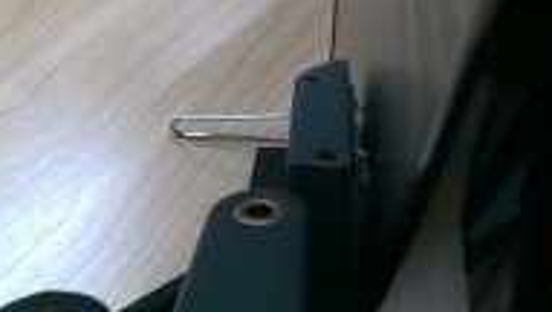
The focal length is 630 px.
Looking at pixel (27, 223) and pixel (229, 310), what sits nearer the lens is pixel (229, 310).
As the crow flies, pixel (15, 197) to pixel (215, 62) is 11.6 centimetres.
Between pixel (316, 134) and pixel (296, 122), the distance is 0.5 centimetres.
